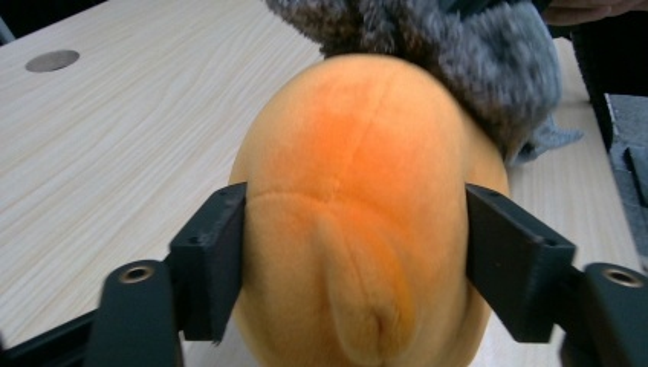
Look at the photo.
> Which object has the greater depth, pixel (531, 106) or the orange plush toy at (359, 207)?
pixel (531, 106)
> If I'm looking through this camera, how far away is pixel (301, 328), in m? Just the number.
0.078
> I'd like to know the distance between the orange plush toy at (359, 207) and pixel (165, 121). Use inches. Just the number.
9.8
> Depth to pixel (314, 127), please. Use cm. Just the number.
8.1
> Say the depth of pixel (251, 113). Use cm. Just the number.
28.0
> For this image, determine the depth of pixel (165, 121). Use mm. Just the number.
273
